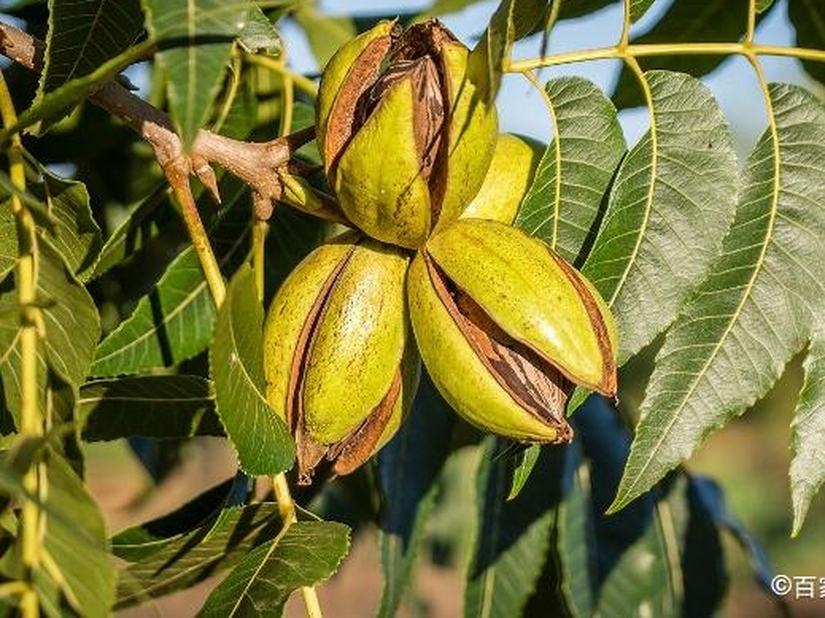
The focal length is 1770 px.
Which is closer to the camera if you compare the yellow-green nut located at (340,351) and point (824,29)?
Closer: the yellow-green nut located at (340,351)
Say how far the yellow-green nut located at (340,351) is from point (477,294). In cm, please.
My estimate is 2.9 centimeters.
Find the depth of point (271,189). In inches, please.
Approximately 14.0 inches.
